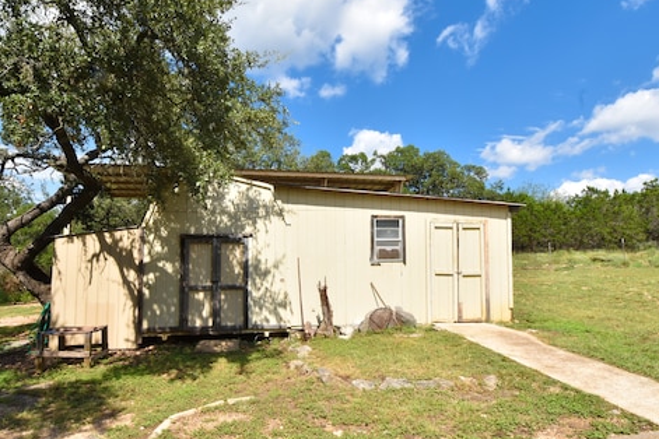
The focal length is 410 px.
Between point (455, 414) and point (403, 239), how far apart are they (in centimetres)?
485

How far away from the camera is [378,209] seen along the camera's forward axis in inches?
340

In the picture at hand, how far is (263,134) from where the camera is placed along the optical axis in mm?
8897

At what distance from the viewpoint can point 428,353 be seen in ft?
20.4

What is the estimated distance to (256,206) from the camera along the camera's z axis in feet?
25.8

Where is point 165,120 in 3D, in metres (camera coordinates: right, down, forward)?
(-2.36, -1.41, 5.73)

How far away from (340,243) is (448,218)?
2437 mm

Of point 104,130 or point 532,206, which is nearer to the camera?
point 104,130

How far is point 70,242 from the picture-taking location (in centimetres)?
724

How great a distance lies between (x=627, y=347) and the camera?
665cm

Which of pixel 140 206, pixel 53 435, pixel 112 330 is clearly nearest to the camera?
pixel 53 435

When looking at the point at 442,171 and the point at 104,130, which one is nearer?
the point at 104,130

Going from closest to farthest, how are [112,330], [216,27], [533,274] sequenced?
[216,27]
[112,330]
[533,274]

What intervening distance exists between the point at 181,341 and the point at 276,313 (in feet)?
6.27

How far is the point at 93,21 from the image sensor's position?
5102 mm

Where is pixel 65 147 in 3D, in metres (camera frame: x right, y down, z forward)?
(-4.15, -1.13, 6.08)

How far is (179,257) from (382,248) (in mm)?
4064

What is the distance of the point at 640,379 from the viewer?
5.17 meters

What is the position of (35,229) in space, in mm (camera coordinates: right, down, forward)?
(-16185, 575, 20983)

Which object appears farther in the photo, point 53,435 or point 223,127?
point 223,127

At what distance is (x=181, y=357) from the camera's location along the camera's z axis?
21.4ft

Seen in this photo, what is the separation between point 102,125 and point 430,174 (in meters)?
37.3

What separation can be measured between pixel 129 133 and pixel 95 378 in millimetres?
3532
